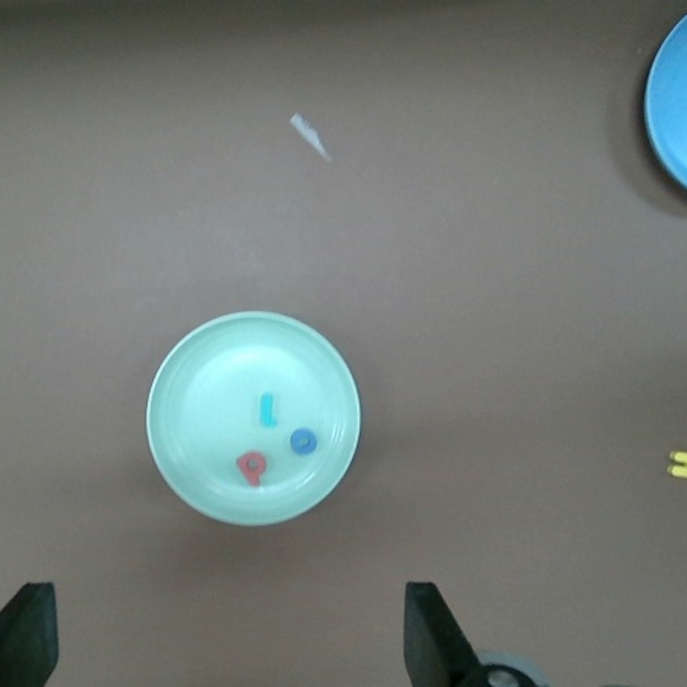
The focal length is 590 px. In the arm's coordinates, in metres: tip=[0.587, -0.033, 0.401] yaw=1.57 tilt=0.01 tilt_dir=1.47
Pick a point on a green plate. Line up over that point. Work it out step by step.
Green plate: pixel (253, 410)
Where the gripper would land: (254, 399)
Error right in the picture ≈ -0.001 m
Error up in the picture ≈ -0.010 m
Picture right, in the arm's axes = (cos(yaw), sin(yaw)) = (cos(1.57), sin(1.57)) = (0.001, 1.000)
Picture up, in the arm's axes = (-sin(yaw), cos(yaw)) = (-1.000, 0.001)
Move = error right × picture right + error up × picture up = -0.001 × (0.001, 1.000) + (-0.010) × (-1.000, 0.001) = (0.010, -0.001) m
Target = tip + move = (0.587, -0.033) + (0.010, -0.001) = (0.597, -0.034) m
Length of the move = √(0.010² + (-0.001)²) = 0.010 m
Lined up before the move (within 0.02 m)? 0.010 < 0.02, so yes
